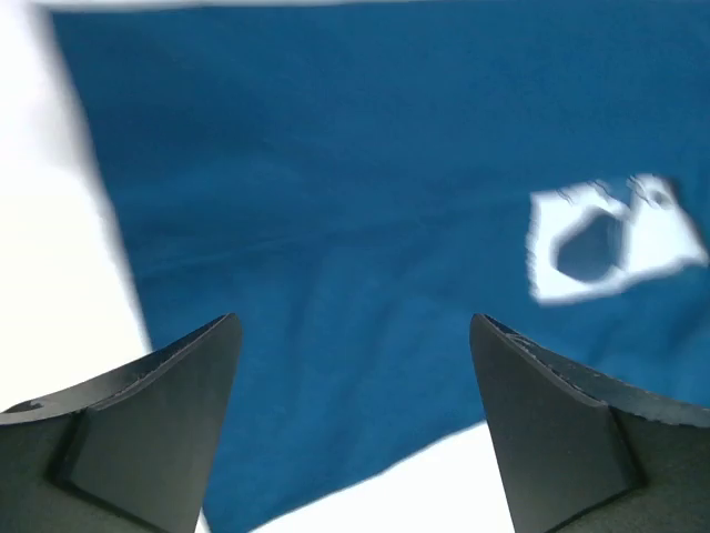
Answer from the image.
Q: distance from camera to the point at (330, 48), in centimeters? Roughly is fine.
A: 24 cm
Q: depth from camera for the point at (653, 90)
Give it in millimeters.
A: 312 mm
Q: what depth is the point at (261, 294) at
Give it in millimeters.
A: 265 mm
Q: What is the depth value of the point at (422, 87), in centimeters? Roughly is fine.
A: 26 cm
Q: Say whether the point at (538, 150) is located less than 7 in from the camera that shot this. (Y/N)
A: N
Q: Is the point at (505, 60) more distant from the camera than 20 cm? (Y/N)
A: Y
